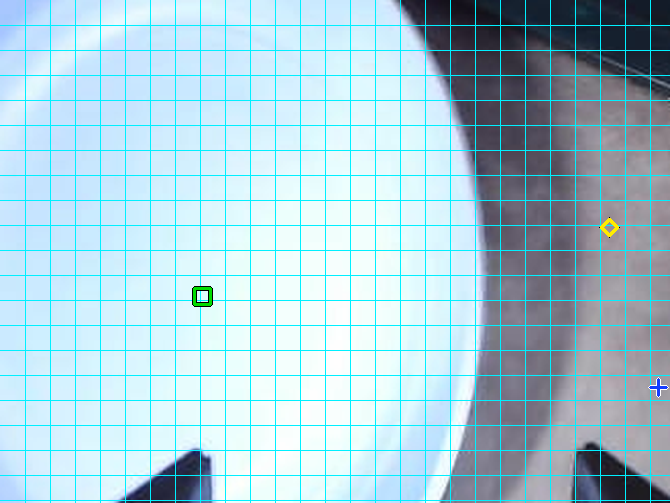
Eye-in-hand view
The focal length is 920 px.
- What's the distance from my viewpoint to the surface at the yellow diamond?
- 19.3 cm
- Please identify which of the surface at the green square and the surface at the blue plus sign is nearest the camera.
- The surface at the blue plus sign
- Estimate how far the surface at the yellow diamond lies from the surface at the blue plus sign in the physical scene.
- 3.5 cm
